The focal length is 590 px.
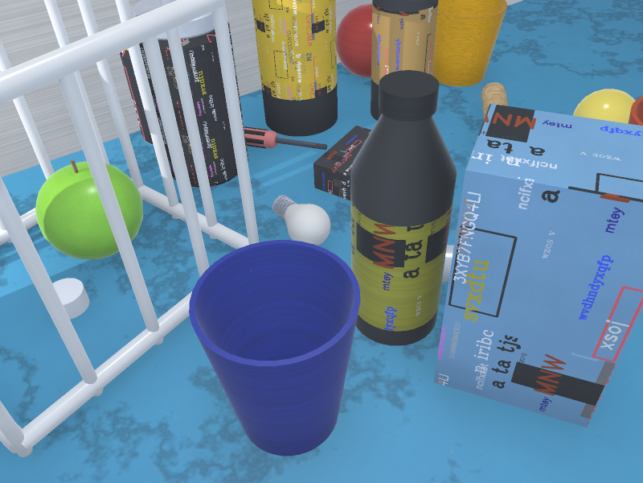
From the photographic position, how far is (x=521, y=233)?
0.269m

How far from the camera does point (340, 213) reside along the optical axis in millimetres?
493

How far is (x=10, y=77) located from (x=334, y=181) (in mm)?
292

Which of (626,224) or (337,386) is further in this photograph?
(337,386)

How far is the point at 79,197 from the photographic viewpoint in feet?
1.360

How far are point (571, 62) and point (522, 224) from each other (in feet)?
1.674

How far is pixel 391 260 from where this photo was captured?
0.337 meters

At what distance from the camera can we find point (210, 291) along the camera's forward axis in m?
0.304

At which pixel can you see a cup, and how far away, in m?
(465, 39), 0.609 m

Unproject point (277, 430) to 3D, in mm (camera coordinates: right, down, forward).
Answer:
(-23, 98, 306)

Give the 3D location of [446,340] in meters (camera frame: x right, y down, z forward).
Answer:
(0.071, 0.057, 0.335)

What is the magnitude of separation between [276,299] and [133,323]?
0.130 metres

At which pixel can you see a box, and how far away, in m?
(545,262), 0.274 m

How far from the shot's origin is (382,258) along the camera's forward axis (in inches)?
13.31

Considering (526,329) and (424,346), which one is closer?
(526,329)

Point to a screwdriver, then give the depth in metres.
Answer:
(273, 139), 0.561 metres

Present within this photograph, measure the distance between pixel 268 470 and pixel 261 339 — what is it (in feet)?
0.240

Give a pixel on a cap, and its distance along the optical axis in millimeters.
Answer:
(72, 296), 410 millimeters

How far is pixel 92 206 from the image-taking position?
416mm

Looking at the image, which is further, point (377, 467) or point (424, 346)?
point (424, 346)

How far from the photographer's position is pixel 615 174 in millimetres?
251
